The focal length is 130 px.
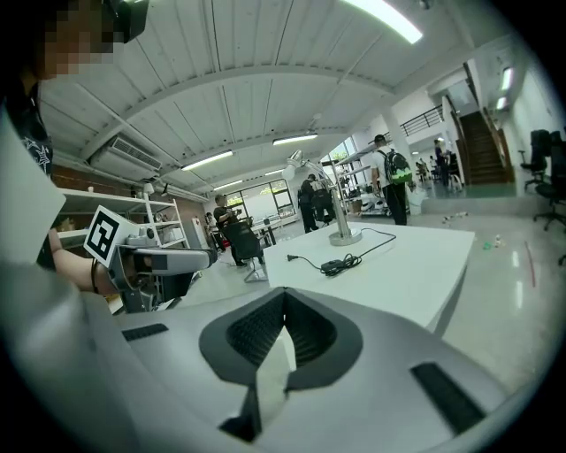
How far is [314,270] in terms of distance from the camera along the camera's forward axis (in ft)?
1.337

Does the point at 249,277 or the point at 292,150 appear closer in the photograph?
the point at 249,277

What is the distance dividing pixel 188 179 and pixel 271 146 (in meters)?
2.723

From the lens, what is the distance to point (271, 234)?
105.24 inches

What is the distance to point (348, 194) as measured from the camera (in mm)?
3937

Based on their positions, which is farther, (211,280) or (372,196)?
(372,196)

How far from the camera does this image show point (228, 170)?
4.020 meters

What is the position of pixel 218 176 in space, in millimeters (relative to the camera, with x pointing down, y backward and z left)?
(-1597, -4107, 2226)

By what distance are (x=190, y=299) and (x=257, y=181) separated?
3760 mm

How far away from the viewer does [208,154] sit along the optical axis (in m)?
2.713

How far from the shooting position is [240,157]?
11.479 feet

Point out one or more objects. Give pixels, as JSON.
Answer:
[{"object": "black power cord", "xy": [340, 264]}]

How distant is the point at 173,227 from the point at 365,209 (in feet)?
15.742

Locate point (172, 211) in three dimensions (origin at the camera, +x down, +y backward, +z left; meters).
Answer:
(-0.289, -2.670, 2.702)

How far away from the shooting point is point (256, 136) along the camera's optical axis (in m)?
2.837

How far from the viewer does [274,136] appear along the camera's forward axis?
2.943 metres

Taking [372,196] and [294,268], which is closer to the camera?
[294,268]

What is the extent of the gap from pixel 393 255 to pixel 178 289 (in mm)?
500
